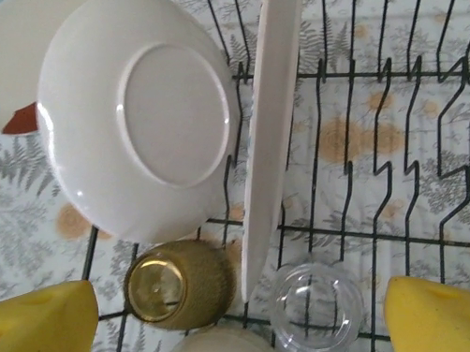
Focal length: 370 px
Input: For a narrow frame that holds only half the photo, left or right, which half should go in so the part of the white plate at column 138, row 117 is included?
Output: Left
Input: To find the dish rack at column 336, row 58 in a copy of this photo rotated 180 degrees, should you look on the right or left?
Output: Left
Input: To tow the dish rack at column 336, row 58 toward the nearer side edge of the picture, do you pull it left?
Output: No
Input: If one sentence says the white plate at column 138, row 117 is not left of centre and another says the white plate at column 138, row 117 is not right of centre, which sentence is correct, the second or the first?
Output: The second
